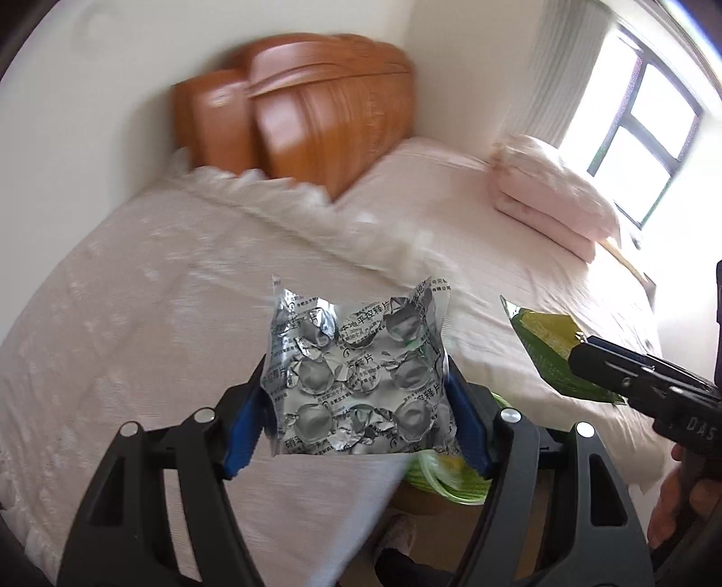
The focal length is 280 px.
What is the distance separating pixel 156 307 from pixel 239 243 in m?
0.139

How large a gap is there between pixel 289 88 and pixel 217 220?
430 millimetres

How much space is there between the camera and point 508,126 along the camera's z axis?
1347 mm

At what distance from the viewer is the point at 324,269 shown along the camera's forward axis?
1.099 feet

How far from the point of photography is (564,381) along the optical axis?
0.119m

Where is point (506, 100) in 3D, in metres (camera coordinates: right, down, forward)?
(0.883, -1.137, 1.164)

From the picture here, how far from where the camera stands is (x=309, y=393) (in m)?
0.084

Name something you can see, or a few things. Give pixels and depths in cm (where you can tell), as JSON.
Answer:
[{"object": "crumpled silver foil blister pack", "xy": [359, 377], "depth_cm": 9.1}, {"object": "basket", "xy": [451, 479], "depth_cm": 51.1}, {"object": "window", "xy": [650, 131]}]

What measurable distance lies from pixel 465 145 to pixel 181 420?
1.881 metres

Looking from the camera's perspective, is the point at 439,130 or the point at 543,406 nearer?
the point at 543,406

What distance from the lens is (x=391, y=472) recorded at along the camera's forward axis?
227 mm

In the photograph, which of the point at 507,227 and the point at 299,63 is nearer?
the point at 299,63

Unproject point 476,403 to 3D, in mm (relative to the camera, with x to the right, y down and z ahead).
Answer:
(39, 36, 80)

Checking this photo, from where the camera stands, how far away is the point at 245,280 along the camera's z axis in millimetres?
309

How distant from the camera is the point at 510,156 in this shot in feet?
3.139

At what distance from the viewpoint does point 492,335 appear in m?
0.699

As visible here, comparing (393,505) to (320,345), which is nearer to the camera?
(320,345)

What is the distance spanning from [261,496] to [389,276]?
27.7 cm
